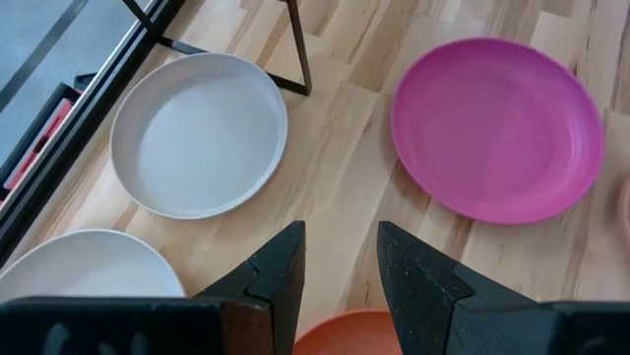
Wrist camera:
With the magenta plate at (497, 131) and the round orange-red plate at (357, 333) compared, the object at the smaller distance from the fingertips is the round orange-red plate.
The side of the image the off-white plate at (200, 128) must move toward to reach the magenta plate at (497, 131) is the right.
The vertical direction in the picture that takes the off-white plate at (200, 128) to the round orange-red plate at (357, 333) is down.
